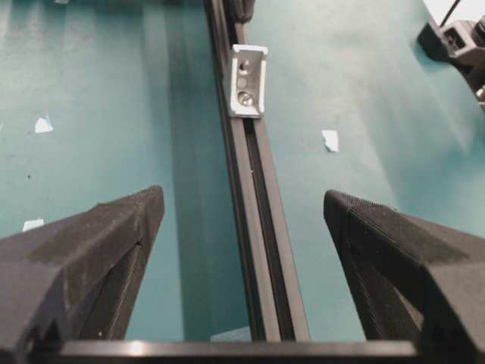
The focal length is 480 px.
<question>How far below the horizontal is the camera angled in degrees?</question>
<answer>52°</answer>
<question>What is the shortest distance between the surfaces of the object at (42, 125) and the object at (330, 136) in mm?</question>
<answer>169mm</answer>
